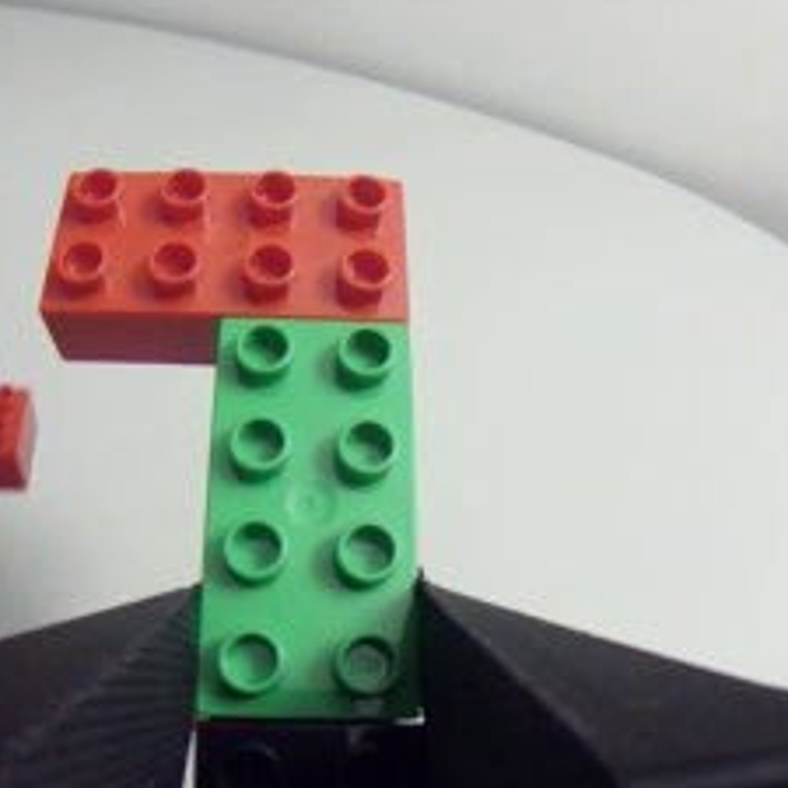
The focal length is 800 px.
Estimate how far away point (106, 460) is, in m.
0.340
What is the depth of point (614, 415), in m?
0.420
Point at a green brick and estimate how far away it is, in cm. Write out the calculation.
Location: (306, 520)
Endpoints: (208, 518), (411, 518)
Apparent size = 411 - 208 = 203 px
Real size: about 3.1 cm
Depth = focal length * real size / apparent size = 800 * 3.1 / 203 = 12.2 cm
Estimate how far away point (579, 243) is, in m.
0.548
